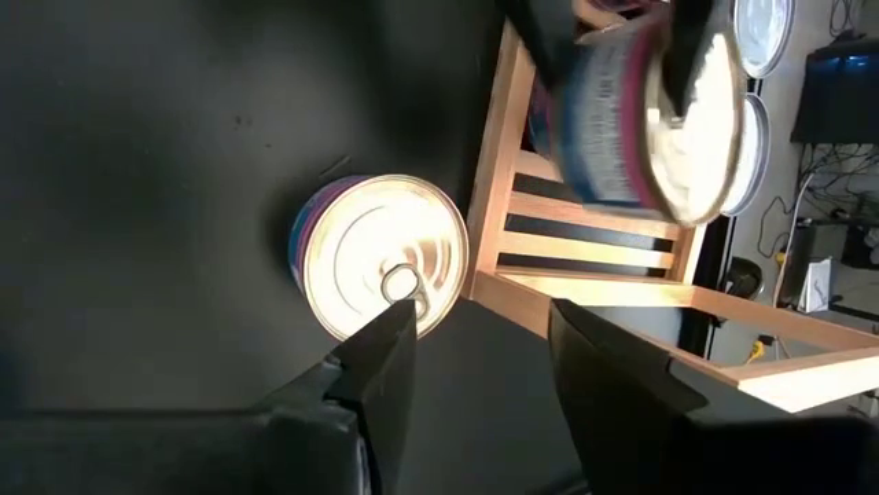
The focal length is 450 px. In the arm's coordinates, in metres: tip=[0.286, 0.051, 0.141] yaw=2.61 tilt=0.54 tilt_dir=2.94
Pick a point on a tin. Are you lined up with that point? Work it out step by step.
Tin: at (377, 248)
Going straight down, the gripper lands at: (340, 246)
Offset right in the picture ≈ 0.018 m
Offset up in the picture ≈ -0.003 m
Picture right, in the arm's axes = (cos(yaw), sin(yaw)) = (cos(2.61), sin(2.61)) = (-0.862, 0.507)
Picture up, in the arm's axes = (-sin(yaw), cos(yaw)) = (-0.507, -0.862)
Move = offset right × picture right + offset up × picture up = 0.018 × (-0.862, 0.507) + (-0.003) × (-0.507, -0.862) = (-0.014, 0.012) m
New position = tip + move = (0.286, 0.051) + (-0.014, 0.012) = (0.272, 0.063) m
Length of the move = √((-0.014)² + 0.012²) = 0.018 m
Lined up (within 0.02 m)? 0.018 < 0.02, so yes
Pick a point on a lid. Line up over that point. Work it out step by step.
Lid: at (756, 125)
Going straight down, the gripper lands at: (340, 246)
Offset right in the picture ≈ 0.306 m
Offset up in the picture ≈ 0.063 m
Picture right, in the arm's axes = (cos(yaw), sin(yaw)) = (cos(2.61), sin(2.61)) = (-0.862, 0.507)
Picture up, in the arm's axes = (-sin(yaw), cos(yaw)) = (-0.507, -0.862)
Move = offset right × picture right + offset up × picture up = 0.306 × (-0.862, 0.507) + 0.063 × (-0.507, -0.862) = (-0.296, 0.101) m
New position = tip + move = (0.286, 0.051) + (-0.296, 0.101) = (-0.010, 0.152) m
Length of the move = √((-0.296)² + 0.101²) = 0.313 m
Lined up before the move (within 0.02 m)? 0.313 ≥ 0.02, so no
